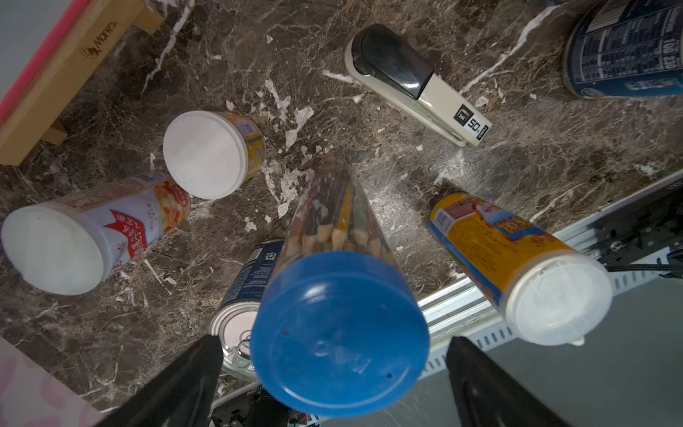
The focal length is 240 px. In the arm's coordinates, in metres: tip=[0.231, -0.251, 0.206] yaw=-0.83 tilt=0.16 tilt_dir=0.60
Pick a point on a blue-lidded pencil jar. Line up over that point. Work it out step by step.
Blue-lidded pencil jar: at (340, 335)
Where the gripper would land: (334, 348)
Offset right in the image ~ 0.001 m
Offset up in the image ~ 0.016 m
Image right, in the arm's axes = (cos(yaw), sin(yaw)) = (cos(-0.83), sin(-0.83)) = (0.675, -0.738)
Image up, in the arm's axes = (-sin(yaw), cos(yaw)) = (0.738, 0.675)
Move = offset right * image right + offset up * image up = 0.001 * (0.675, -0.738) + 0.016 * (0.738, 0.675) = (0.012, 0.010) m
Goal = tip + move = (0.231, -0.251) + (0.012, 0.010) = (0.243, -0.241) m
Distance to move = sqrt(0.012**2 + 0.010**2) = 0.016 m
Lined up before the move (within 0.02 m)? 0.016 < 0.02, so yes
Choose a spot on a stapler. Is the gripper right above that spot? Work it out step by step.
Stapler: at (385, 64)
Where the gripper would land: (334, 348)
Offset right in the image ~ 0.044 m
Offset up in the image ~ 0.124 m
Image right, in the arm's axes = (cos(yaw), sin(yaw)) = (cos(-0.83), sin(-0.83)) = (0.675, -0.738)
Image up, in the arm's axes = (-sin(yaw), cos(yaw)) = (0.738, 0.675)
Move = offset right * image right + offset up * image up = 0.044 * (0.675, -0.738) + 0.124 * (0.738, 0.675) = (0.121, 0.051) m
Goal = tip + move = (0.231, -0.251) + (0.121, 0.051) = (0.352, -0.200) m
Distance to move = sqrt(0.121**2 + 0.051**2) = 0.131 m
Lined up (within 0.02 m)? 0.131 >= 0.02, so no
